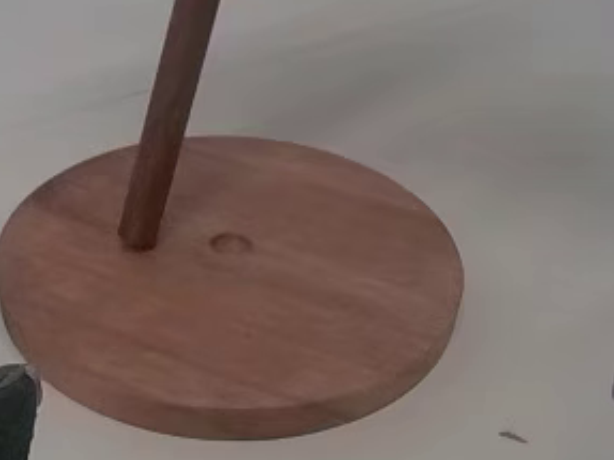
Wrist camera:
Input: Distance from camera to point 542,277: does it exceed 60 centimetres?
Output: no
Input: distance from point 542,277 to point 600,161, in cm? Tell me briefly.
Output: roughly 8.8 centimetres
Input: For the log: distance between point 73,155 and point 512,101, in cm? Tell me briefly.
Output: It comes to 19.0 centimetres.
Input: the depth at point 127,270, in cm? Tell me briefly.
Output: It's 24.2 centimetres away.
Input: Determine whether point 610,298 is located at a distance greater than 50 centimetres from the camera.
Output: no
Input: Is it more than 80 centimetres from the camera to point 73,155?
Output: no
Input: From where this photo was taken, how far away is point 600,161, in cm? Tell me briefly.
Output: 34.3 centimetres, roughly.
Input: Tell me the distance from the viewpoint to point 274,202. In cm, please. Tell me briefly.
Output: Roughly 27.9 centimetres from the viewpoint.
